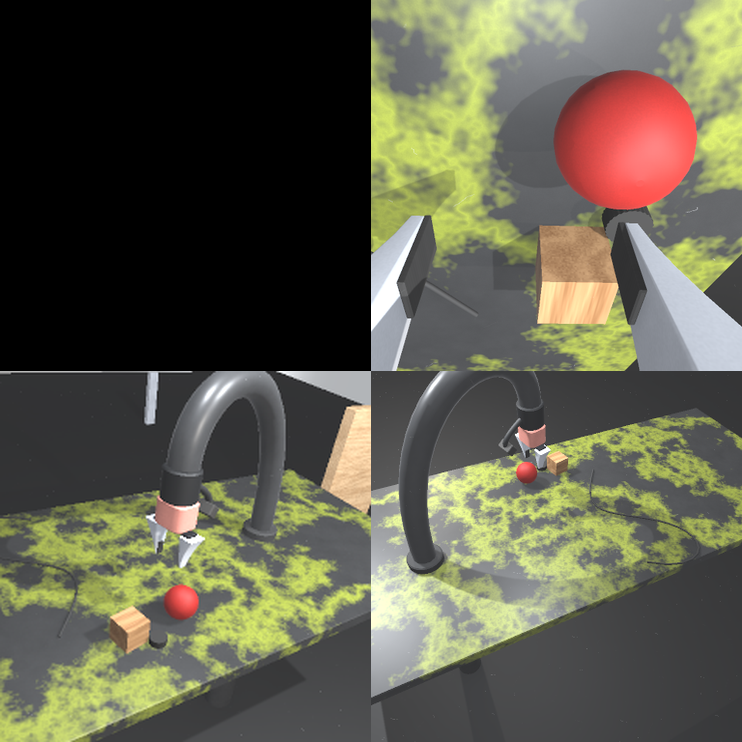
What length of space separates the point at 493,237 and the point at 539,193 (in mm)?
55

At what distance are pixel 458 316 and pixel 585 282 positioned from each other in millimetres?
166

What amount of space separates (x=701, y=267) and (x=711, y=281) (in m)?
0.026

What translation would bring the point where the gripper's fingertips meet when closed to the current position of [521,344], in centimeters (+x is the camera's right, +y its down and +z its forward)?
(-2.8, 15.5, 25.2)

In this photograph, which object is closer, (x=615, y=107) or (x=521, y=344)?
(x=615, y=107)

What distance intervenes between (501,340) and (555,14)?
314 mm

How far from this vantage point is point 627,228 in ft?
0.325

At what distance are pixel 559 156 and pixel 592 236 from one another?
10.3 centimetres

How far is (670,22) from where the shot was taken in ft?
0.545

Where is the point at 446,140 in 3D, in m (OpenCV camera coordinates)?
(-0.066, -0.027, 0.195)

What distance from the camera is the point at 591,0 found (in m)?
0.157

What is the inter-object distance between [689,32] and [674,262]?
0.601ft

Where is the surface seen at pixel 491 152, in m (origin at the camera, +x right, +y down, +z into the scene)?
(-0.040, -0.020, 0.203)

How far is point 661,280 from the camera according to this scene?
0.079 meters

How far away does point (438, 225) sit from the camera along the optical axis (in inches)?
9.38

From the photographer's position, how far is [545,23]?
0.161m

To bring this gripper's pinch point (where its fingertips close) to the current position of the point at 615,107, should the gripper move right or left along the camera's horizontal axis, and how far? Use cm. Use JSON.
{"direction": "right", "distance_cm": 3.3}

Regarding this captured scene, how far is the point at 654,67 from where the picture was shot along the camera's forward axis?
179 millimetres

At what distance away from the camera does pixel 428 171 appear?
208 mm

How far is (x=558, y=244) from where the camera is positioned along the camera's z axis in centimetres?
23.3

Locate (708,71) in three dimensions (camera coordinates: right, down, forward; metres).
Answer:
(0.080, -0.061, 0.183)
